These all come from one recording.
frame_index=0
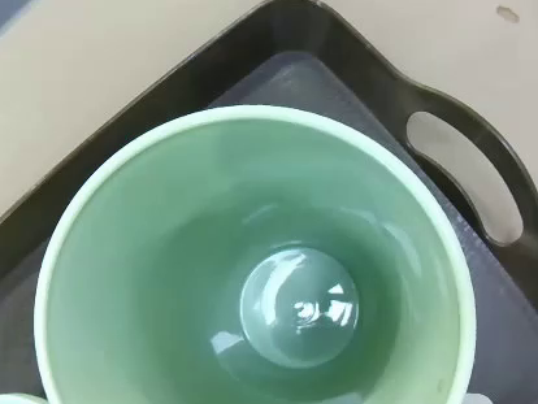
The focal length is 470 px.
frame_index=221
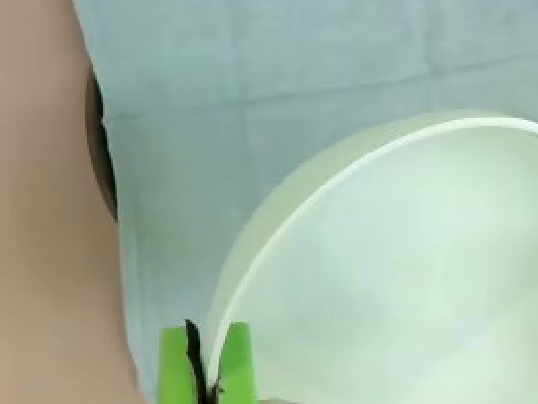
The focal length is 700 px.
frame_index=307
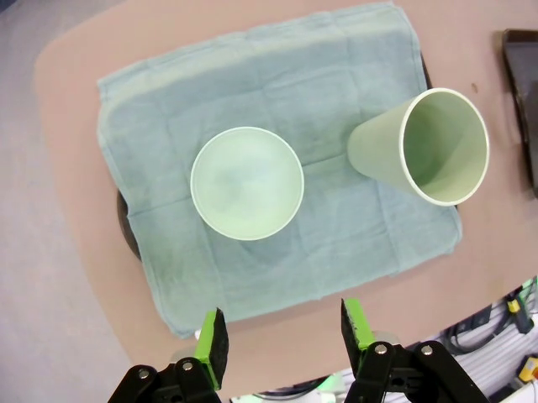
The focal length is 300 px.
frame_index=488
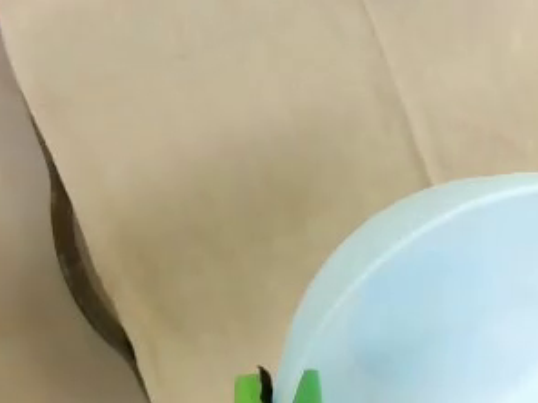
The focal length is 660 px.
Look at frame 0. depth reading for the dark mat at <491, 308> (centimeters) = 22.5
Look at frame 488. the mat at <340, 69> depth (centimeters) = 37.3
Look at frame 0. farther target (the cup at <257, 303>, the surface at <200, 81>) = surface at <200, 81>
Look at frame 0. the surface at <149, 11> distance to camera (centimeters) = 29.3
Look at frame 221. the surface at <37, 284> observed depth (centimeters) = 41.5
